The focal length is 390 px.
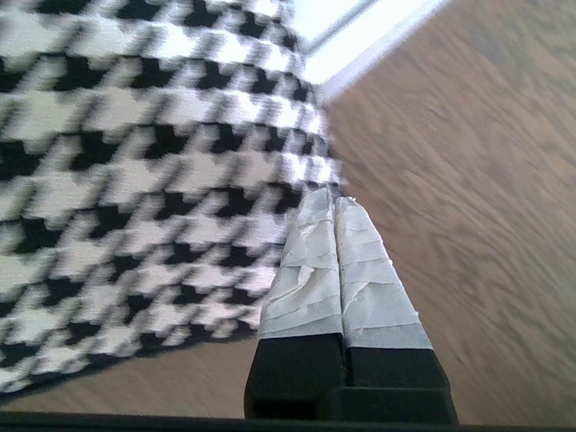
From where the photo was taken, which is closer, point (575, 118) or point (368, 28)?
point (368, 28)

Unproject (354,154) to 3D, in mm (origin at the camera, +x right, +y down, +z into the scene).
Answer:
(58, -54, 340)

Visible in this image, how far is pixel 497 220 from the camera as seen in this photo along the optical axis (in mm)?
369

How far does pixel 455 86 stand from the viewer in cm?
37.0

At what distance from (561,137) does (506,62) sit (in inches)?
3.83

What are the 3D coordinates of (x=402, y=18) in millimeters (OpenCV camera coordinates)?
(87, -149, 294)

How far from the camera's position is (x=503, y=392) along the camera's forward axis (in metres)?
0.356

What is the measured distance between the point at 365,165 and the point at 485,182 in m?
0.125

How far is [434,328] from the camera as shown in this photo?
1.131 feet

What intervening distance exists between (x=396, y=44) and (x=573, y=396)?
382 mm

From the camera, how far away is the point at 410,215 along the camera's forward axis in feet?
1.142

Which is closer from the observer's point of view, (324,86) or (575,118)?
(324,86)

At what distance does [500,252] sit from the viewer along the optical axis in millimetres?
367

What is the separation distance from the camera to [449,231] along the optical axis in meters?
0.356

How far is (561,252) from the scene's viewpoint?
384mm

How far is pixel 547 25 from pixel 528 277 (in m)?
0.264

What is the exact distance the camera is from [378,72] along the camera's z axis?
1.156 ft

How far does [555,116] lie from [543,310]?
19.9 cm

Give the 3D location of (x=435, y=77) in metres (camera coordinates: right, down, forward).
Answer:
(0.140, -0.131, 0.366)

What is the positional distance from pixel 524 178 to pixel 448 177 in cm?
8.7
